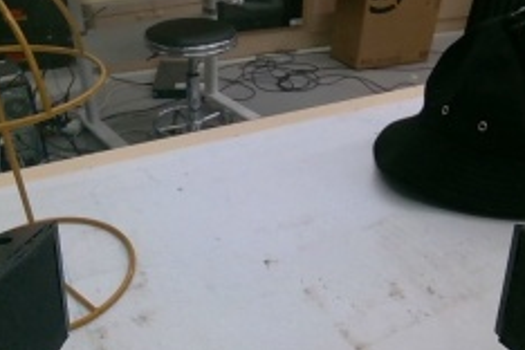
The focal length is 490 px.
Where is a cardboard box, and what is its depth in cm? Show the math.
Pixel: (384, 3)
Opposite edges: (335, 10), (438, 10)
Size in the image = 438 - 335 = 103 px
Physical size ≈ 56.3 cm
Depth = focal length * physical size / size in the image = 490 * 56.3 / 103 = 267.8 cm
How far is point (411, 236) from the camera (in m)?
0.489
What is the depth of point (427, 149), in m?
0.543
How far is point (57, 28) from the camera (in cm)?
239.3
